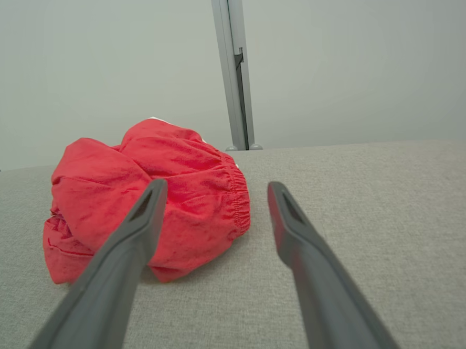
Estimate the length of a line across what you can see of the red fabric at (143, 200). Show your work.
Actual span ~ 15.9 cm
Endpoints: (53, 201), (249, 199)
Span in the image = sqrt((249 - 53)**2 + (201 - 199)**2) = 196 px
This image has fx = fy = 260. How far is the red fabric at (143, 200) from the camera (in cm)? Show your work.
Distance from the camera = focal length * actual span / span in the image = 260 * 15.9 / 196 = 21.1 cm
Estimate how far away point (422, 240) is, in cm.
21.7
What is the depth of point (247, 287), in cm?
20.4
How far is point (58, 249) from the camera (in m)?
0.213
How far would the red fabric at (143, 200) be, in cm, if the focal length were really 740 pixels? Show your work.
Distance from the camera = focal length * actual span / span in the image = 740 * 15.9 / 196 = 60.0 cm
